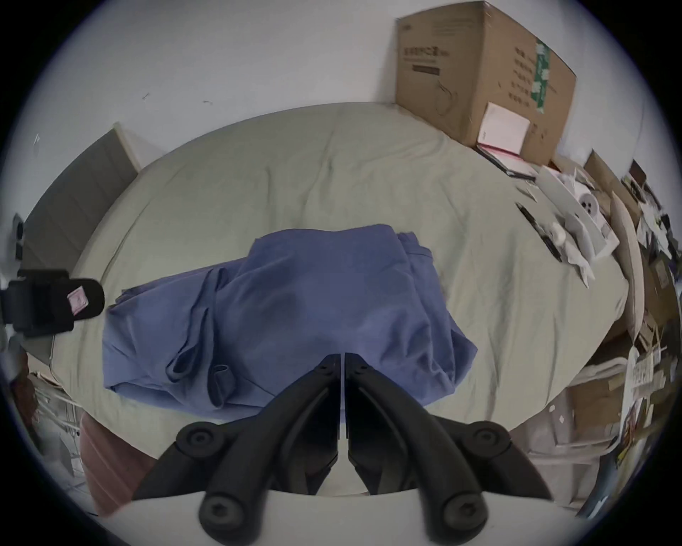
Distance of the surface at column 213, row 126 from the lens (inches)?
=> The depth is 27.8 inches.
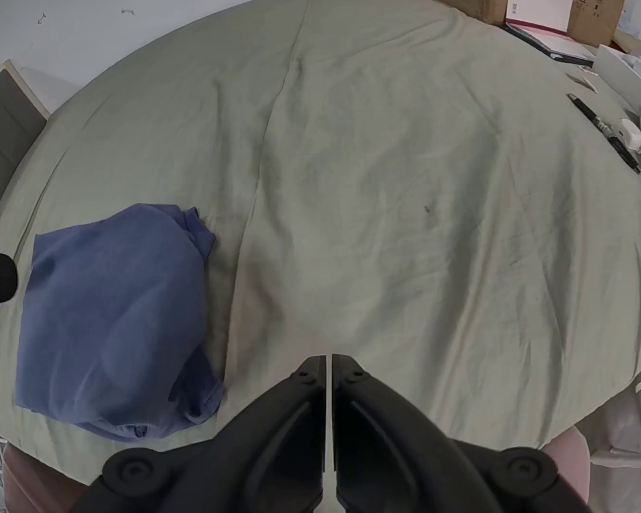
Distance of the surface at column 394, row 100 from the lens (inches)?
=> The depth is 9.7 inches.
